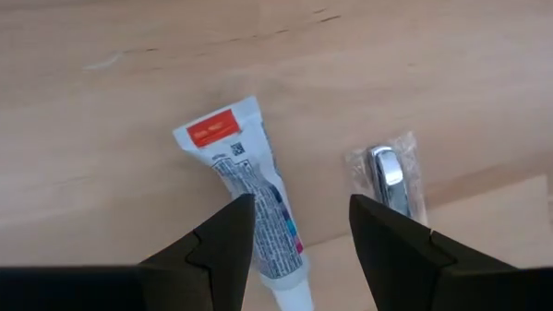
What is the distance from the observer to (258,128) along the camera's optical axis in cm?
12.3

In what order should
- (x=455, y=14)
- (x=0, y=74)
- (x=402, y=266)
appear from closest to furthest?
1. (x=402, y=266)
2. (x=0, y=74)
3. (x=455, y=14)

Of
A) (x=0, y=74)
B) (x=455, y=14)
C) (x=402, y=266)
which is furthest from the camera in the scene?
(x=455, y=14)

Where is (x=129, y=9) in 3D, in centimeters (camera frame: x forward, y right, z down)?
(12.4, -6.1, -6.1)

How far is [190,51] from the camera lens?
5.15 inches

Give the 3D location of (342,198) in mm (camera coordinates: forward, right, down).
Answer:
(156, 35, 23)

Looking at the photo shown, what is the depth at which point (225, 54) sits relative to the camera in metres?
0.134

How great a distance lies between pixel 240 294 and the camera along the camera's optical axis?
86 millimetres

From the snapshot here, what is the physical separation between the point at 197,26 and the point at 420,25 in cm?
11.2

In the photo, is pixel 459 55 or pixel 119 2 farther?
pixel 459 55

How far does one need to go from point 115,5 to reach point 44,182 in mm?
80

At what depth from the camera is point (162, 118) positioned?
13.2 centimetres

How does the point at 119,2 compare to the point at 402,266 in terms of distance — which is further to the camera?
the point at 119,2

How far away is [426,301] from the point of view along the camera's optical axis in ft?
0.200

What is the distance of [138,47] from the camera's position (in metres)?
0.126

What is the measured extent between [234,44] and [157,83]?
0.038m

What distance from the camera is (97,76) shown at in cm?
12.4

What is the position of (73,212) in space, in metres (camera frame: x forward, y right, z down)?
(0.129, -0.088, 0.025)

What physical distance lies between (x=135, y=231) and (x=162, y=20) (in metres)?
0.094

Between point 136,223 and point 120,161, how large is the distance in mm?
29

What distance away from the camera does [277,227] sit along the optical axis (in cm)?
12.4

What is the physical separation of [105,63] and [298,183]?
0.101m
